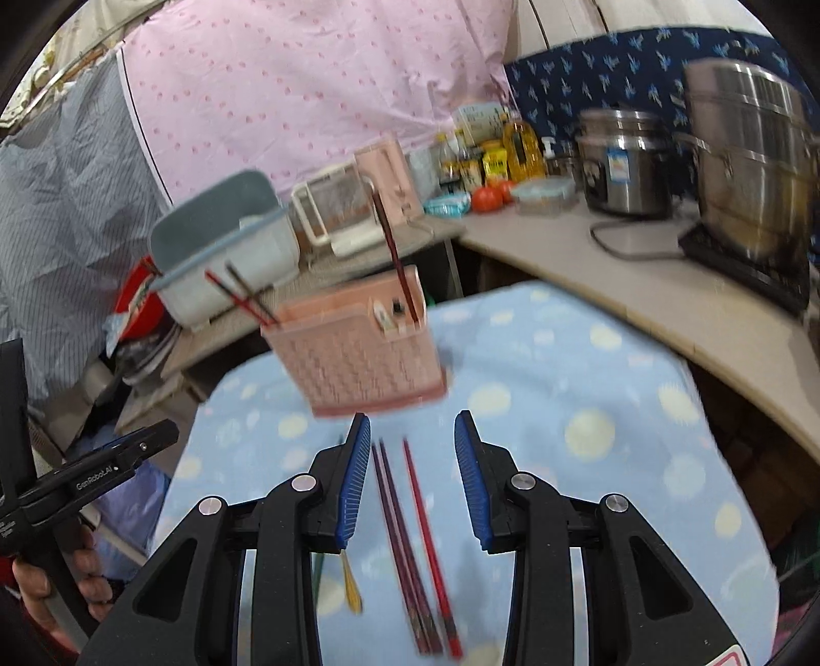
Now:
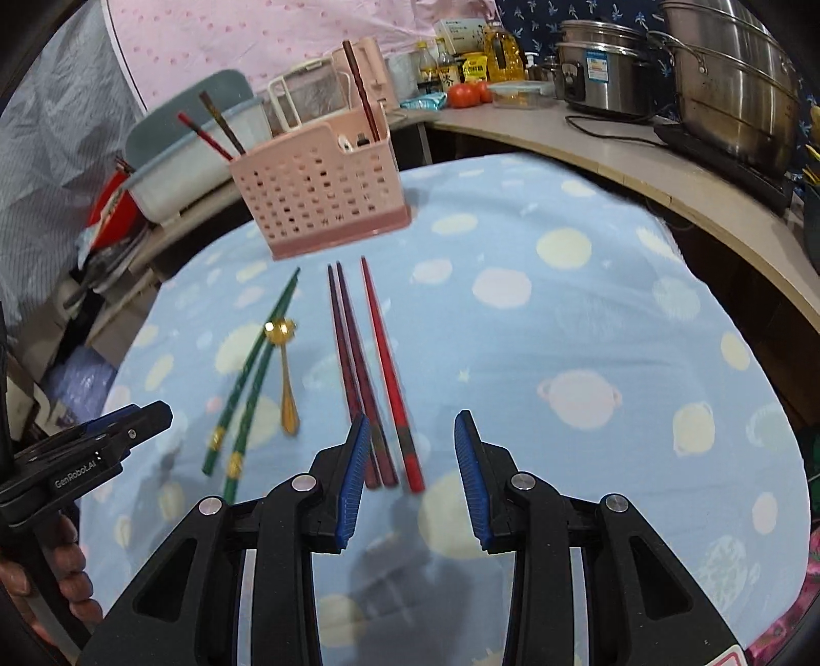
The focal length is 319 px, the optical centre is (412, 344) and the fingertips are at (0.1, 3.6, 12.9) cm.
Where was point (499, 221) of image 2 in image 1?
[532, 398]
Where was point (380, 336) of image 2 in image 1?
[426, 533]
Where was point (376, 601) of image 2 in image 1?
out of view
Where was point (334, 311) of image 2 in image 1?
[383, 500]
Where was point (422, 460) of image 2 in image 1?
[462, 639]
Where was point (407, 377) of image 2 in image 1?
[450, 571]
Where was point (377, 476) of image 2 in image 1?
[428, 647]
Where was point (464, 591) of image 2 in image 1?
out of view
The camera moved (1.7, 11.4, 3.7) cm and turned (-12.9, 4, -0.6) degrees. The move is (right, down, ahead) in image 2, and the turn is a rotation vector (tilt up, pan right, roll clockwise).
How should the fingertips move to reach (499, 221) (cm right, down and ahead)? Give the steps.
Same point in image 1: (532, 398)
Lens distortion: too large to triangulate
Depth ≈ 30.9 cm
Right of the camera ≈ 9.2 cm
Down from the camera ≈ -13.0 cm
Offset = (right, down, depth) - fingertips = (9.2, -13.0, 30.9) - (0.1, 3.6, 12.9) = (9.1, -16.6, 18.0) cm
Between the fingers? no
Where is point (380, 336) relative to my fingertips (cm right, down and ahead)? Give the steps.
Same point in image 1: (426, 533)
Lens distortion: too large to triangulate
Depth ≈ 23.7 cm
Right of the camera = (x - centre x) × depth / focal length = (380 - 412) × 23.7 / 319 = -2.4 cm
Down from the camera = (y - centre y) × depth / focal length = (336 - 344) × 23.7 / 319 = -0.6 cm
Offset = (right, down, depth) - fingertips = (-2.4, -0.6, 23.7) - (0.1, 3.6, 12.9) = (-2.5, -4.2, 10.8) cm
Between the fingers? no
